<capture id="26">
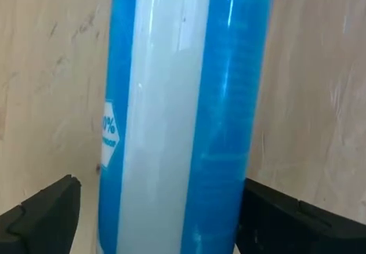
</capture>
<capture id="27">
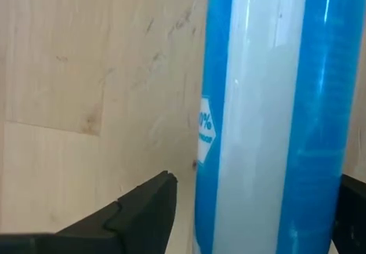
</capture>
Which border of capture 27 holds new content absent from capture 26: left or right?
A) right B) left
B
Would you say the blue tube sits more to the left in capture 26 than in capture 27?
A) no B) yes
B
